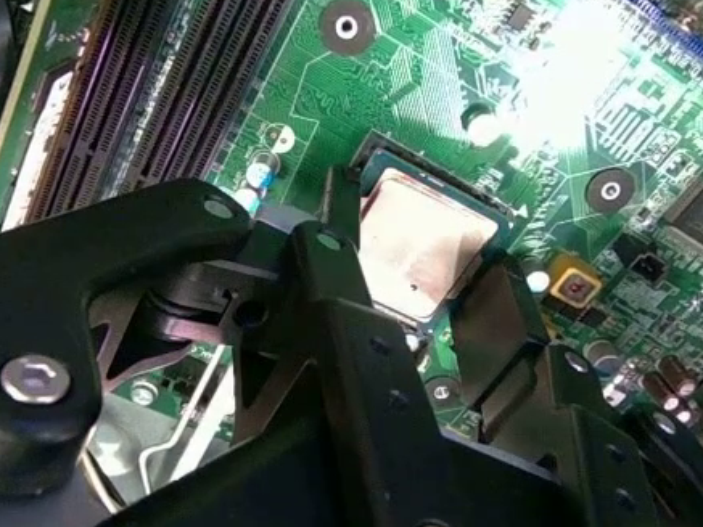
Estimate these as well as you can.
Operator: Please determine how far apart the cpu at (422,245) and the surface at (388,275) are.
Robot: 0.011 meters.
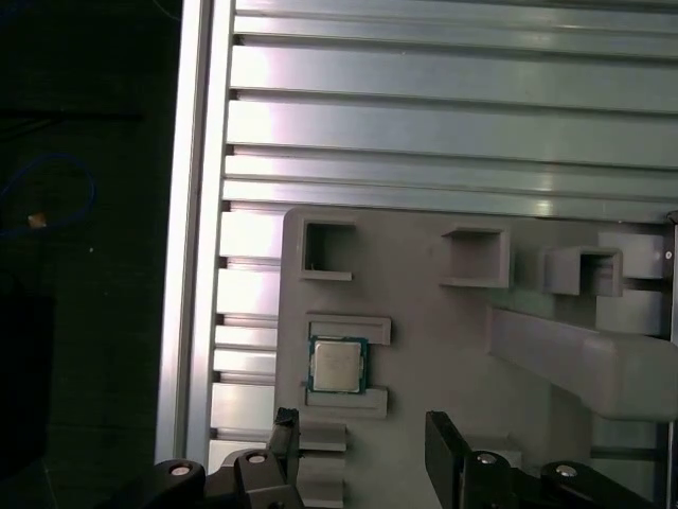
Operator: Please determine how far apart the worktop at (423,126) and the cpu at (336,367) are.
Robot: 0.178 meters.
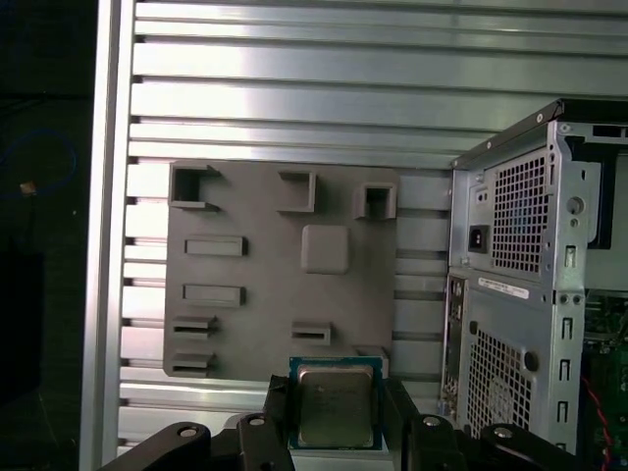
Operator: Please determine how far apart the computer case at (520,295) and the surface at (203,116) are.
Robot: 0.316 meters.
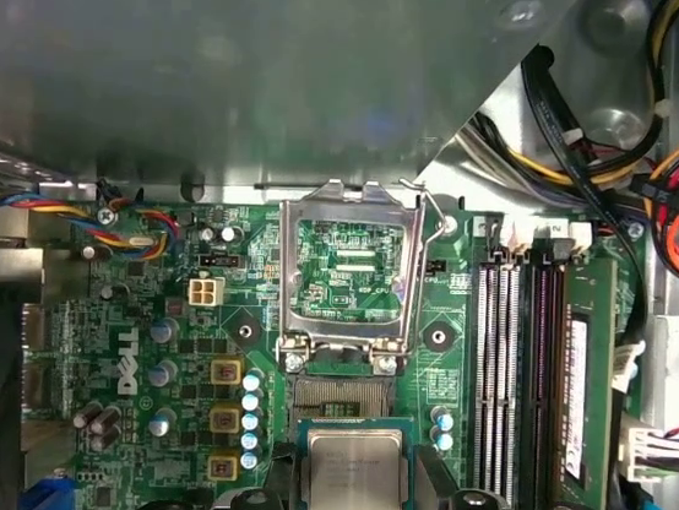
Operator: Please determine how far apart the cpu at (354,479) and the silver socket bracket at (292,278) are.
Robot: 0.073 meters.
